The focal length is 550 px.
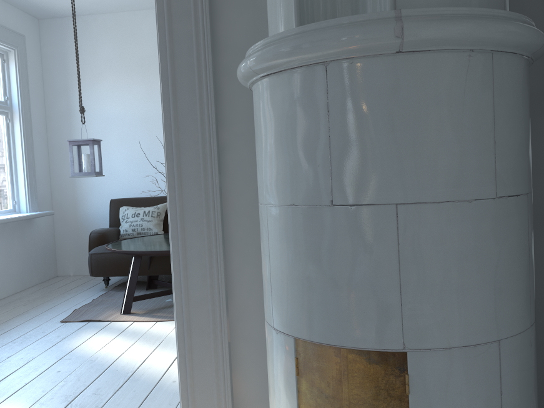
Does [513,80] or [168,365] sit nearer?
[513,80]

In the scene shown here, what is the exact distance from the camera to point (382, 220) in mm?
1184

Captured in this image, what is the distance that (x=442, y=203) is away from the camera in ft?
3.86

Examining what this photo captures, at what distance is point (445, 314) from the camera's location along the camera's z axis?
3.90 ft

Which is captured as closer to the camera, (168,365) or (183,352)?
(183,352)

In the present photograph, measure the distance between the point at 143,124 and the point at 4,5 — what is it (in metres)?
1.73

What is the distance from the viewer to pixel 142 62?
231 inches

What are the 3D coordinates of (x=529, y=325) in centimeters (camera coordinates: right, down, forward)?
(60, 28, 132)

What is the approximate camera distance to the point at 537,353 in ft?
5.89

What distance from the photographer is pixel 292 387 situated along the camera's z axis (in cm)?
135

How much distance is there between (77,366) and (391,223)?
2.48 meters

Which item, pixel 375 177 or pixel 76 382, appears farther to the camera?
pixel 76 382

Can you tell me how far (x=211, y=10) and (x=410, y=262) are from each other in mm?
1104

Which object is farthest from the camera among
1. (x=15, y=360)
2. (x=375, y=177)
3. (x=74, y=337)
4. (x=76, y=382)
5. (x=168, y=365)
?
(x=74, y=337)

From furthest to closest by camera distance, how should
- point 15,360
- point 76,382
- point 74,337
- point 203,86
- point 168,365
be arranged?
point 74,337 > point 15,360 > point 168,365 > point 76,382 > point 203,86

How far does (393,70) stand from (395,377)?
0.65 metres

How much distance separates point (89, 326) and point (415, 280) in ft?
10.7

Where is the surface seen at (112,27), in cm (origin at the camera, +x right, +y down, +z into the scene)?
(-170, -189, 586)

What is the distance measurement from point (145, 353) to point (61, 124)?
359cm

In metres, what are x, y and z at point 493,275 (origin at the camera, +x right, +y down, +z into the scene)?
(0.48, 0.15, 1.22)

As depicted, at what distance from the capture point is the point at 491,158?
3.95 feet

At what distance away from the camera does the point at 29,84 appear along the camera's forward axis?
5.53 metres

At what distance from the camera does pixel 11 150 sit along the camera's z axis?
5.36 meters
